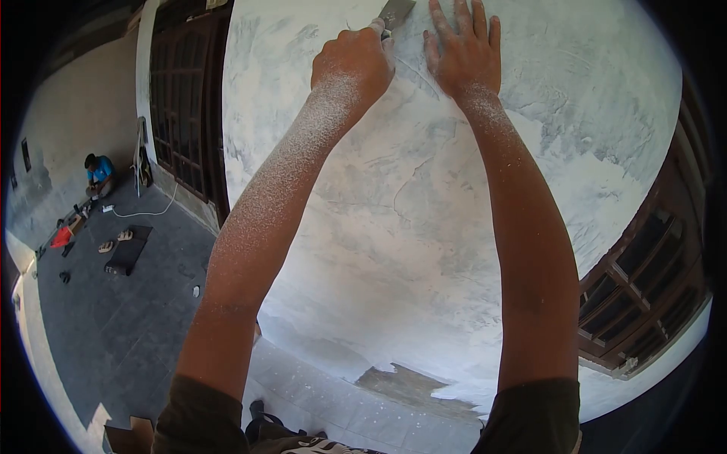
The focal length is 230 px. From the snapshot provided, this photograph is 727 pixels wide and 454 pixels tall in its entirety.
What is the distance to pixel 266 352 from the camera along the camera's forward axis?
1330 mm

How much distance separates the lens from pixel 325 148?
0.186 meters

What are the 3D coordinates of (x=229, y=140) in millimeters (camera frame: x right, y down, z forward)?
(-346, -238, 494)

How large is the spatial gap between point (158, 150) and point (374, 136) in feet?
8.915

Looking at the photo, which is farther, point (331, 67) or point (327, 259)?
point (327, 259)

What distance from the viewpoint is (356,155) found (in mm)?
391

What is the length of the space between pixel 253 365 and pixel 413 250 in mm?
1430

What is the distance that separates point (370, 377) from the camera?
107.4 centimetres

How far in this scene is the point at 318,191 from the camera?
1.552 ft

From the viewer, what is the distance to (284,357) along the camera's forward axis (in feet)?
4.381

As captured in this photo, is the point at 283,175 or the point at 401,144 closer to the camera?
the point at 283,175

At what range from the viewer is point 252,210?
0.189m

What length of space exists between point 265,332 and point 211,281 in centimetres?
137.4

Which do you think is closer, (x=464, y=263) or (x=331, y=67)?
(x=331, y=67)

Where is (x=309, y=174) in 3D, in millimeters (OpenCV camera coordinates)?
(-46, -51, 193)

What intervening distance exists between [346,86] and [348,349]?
992 mm

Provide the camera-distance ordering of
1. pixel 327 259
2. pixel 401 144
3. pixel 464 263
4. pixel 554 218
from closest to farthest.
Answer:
pixel 554 218
pixel 401 144
pixel 464 263
pixel 327 259

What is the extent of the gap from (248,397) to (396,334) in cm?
116.8

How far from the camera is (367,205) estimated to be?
1.457 ft

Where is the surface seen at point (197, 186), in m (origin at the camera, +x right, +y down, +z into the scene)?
(-1.358, -0.381, 1.529)

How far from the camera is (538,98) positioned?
214mm

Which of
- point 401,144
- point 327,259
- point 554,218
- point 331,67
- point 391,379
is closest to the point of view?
point 554,218

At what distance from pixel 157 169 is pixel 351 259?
312.9cm
